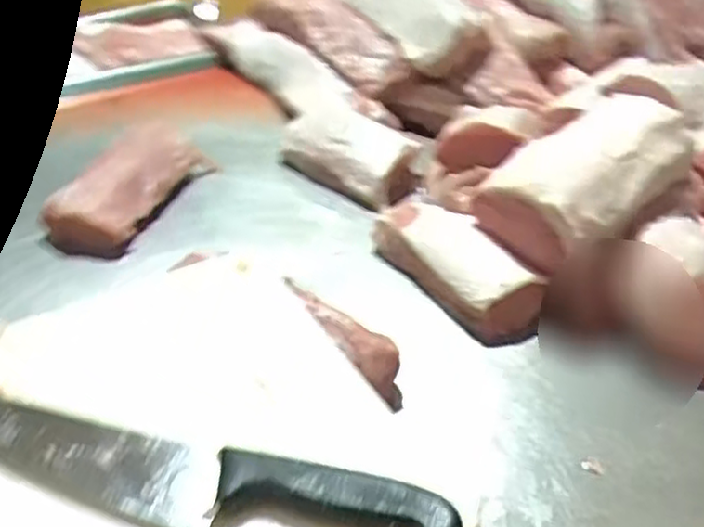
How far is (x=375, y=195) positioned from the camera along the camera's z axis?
35.79 inches

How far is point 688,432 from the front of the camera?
63.1 cm

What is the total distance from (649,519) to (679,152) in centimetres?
37.5

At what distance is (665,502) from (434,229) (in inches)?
14.02

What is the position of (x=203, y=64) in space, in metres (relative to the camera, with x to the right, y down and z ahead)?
(-0.275, -0.370, 1.339)

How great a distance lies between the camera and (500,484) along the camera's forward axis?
23.22 inches

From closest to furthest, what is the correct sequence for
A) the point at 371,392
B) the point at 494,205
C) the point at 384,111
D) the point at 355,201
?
the point at 371,392 < the point at 494,205 < the point at 355,201 < the point at 384,111

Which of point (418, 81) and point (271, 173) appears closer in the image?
point (271, 173)

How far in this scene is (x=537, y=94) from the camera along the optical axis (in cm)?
102.3

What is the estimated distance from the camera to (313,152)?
0.954 m

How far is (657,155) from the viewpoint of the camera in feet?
2.399

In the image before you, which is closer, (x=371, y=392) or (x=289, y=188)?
(x=371, y=392)

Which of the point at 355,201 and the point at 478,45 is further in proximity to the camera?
the point at 478,45

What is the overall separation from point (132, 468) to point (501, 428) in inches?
13.62

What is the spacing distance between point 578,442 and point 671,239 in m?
0.228

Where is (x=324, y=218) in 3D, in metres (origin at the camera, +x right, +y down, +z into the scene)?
(-0.034, -0.055, 0.882)

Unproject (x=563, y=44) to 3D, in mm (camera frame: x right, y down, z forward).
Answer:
(325, -337, 1109)

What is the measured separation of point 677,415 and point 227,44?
93.8 cm

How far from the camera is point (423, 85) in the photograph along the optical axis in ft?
3.535

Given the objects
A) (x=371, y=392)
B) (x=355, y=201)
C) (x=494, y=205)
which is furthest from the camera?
(x=355, y=201)

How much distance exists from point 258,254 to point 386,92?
418 mm

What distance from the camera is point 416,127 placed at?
3.766 feet

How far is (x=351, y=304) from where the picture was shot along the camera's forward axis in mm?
754
